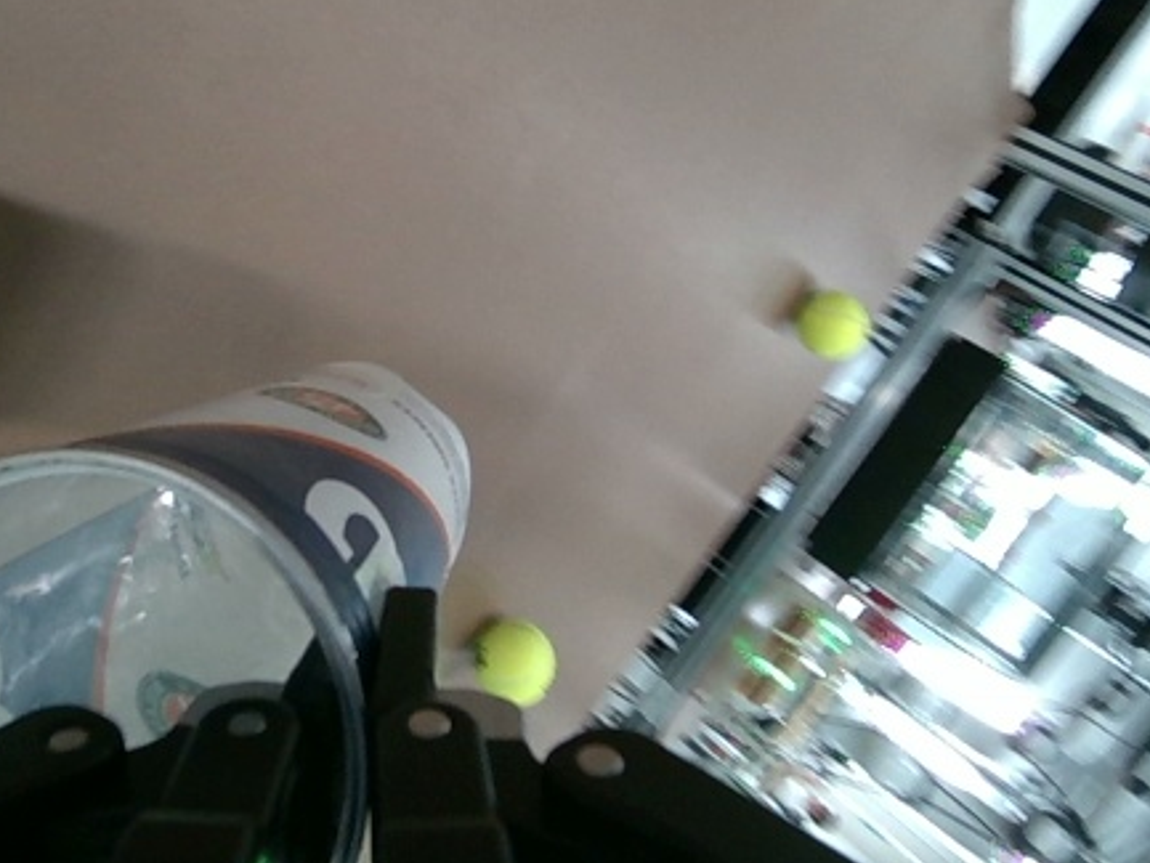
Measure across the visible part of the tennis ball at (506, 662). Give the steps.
True span ~ 6.3 cm
Edges: (476, 662), (553, 662)
Span in the image = 553 - 476 = 77 px
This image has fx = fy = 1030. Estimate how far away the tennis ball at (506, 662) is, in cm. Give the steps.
Depth = focal length * true span / span in the image = 1030 * 6.3 / 77 = 84.3 cm
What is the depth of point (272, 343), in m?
0.435
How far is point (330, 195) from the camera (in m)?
0.411
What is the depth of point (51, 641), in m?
0.190
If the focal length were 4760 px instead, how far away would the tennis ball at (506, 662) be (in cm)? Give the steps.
Depth = focal length * true span / span in the image = 4760 * 6.3 / 77 = 389.5 cm
